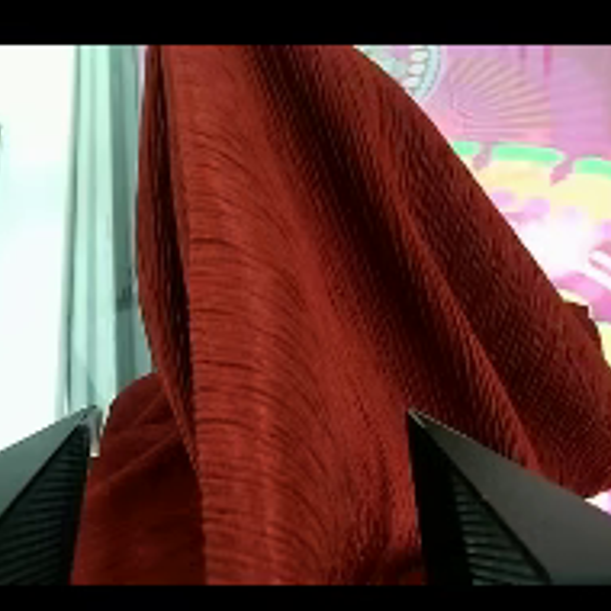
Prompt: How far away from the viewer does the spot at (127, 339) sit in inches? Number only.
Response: 21.1

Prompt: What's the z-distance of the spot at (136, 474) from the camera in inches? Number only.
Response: 15.8

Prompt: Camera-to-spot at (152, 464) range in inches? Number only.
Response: 15.9

